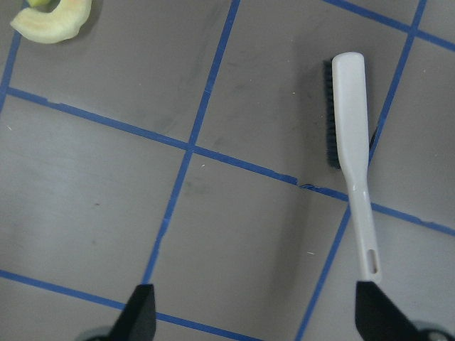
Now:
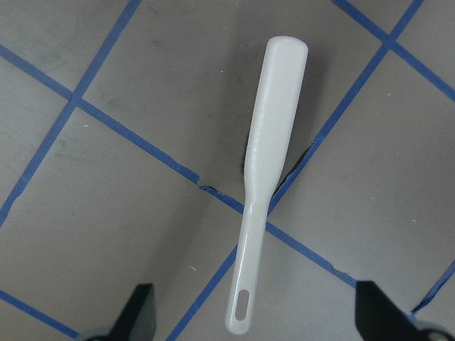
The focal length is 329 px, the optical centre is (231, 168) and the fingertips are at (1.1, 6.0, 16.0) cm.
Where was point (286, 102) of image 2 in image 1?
[358, 101]
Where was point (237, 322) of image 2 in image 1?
[373, 276]
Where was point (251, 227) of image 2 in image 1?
[359, 202]
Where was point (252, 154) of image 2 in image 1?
[343, 147]
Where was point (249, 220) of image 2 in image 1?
[355, 197]
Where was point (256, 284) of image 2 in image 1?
[376, 243]
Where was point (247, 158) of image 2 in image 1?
[339, 150]
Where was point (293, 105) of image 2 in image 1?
[365, 101]
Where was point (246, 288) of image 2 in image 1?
[371, 248]
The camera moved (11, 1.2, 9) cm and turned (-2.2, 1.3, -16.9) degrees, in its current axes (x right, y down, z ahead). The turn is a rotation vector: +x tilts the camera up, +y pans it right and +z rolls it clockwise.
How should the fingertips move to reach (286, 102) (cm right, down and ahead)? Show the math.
In image 1: (358, 101)
Lens distortion: small
With the camera's turn undone = (358, 101) rotated by (2.2, -1.3, 16.9) degrees = (366, 127)
Shift in x = 366 - 286 = 80 px
Pixels from centre = 366 - 231 = 135 px
Depth = (focal length * move right - pixels from centre * move ahead) / shift = (329 * 11 - 135 * 9) / 80 = (3619 - 1215) / 80 = 2404 / 80 = 30.1 cm
Right of the camera = (x - centre x) * depth / focal length = (286 - 231) * 30.1 / 329 = 5.0 cm
Down from the camera = (y - centre y) * depth / focal length = (102 - 168) * 30.1 / 329 = -6.0 cm
Offset = (right, down, depth) - fingertips = (5.0, -6.0, 30.1) - (1.1, 6.0, 16.0) = (3.9, -12.0, 14.1) cm
If I closed now, would that point be between the fingertips? no
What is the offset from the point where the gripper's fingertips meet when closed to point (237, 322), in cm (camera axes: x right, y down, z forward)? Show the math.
In image 1: (373, 276)
Lens distortion: small
With the camera's turn undone = (373, 276) rotated by (2.2, -1.3, 16.9) degrees = (328, 296)
Shift in x = 328 - 237 = 91 px
Pixels from centre = 328 - 231 = 97 px
Depth = (focal length * move right - pixels from centre * move ahead) / shift = (329 * 11 - 97 * 9) / 91 = (3619 - 873) / 91 = 2746 / 91 = 30.2 cm
Right of the camera = (x - centre x) * depth / focal length = (237 - 231) * 30.2 / 329 = 0.6 cm
Down from the camera = (y - centre y) * depth / focal length = (322 - 168) * 30.2 / 329 = 14.1 cm
Offset = (right, down, depth) - fingertips = (0.6, 14.1, 30.2) - (1.1, 6.0, 16.0) = (-0.5, 8.1, 14.2) cm
If I closed now, would that point be between the fingertips? no
